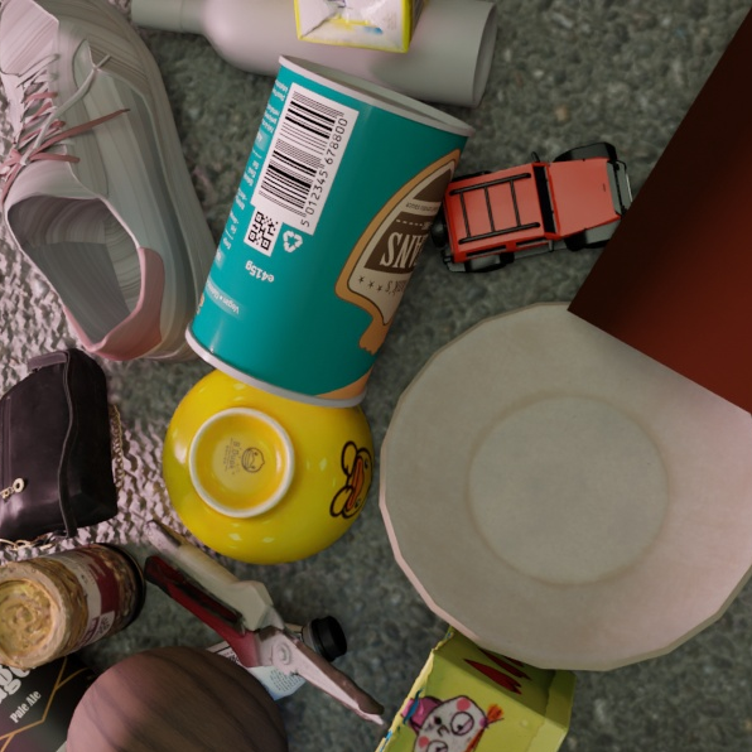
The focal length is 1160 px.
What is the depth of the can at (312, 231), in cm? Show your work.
Opposite edges: (377, 84), (255, 384)
Actual size ≈ 16.2 cm
Size in pixels = √((377 - 255)² + (384 - 84)²) = 324 px
Distance from the camera = focal length × actual size / size in pixels = 1160 × 16.2 / 324 = 58.0 cm
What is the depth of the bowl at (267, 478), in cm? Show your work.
Opposite edges: (161, 466), (374, 466)
Actual size ≈ 11.5 cm
Size in pixels = 374 - 161 = 213 px
Distance from the camera = focal length × actual size / size in pixels = 1160 × 11.5 / 213 = 62.6 cm
